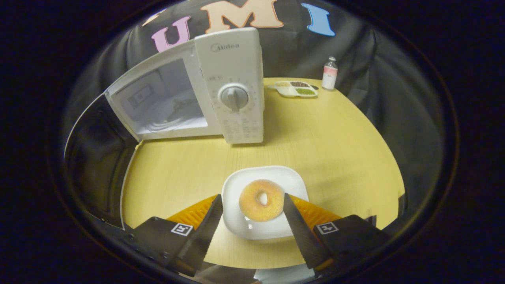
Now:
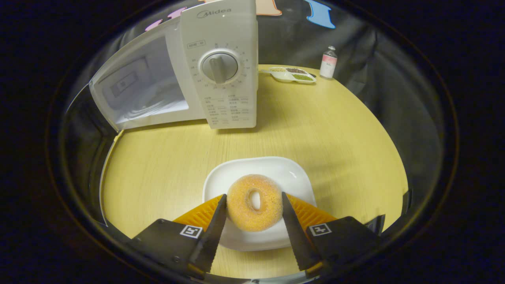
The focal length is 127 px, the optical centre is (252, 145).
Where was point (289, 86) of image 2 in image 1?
[293, 101]
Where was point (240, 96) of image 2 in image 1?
[250, 119]
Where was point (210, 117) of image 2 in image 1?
[226, 134]
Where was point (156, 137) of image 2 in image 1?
[177, 148]
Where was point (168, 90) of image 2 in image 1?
[186, 105]
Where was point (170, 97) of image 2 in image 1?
[189, 113]
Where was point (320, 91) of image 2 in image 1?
[322, 104]
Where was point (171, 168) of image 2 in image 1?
[193, 175]
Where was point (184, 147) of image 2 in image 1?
[204, 158]
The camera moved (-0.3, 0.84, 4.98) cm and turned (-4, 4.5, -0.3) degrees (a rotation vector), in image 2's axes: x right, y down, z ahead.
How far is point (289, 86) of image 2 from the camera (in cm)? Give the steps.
Match in image 1: (293, 101)
Lens distortion: too large to triangulate
Depth ~ 32.1 cm
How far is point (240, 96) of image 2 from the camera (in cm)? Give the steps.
Match in image 1: (250, 119)
Lens distortion: too large to triangulate
Depth ~ 15.3 cm
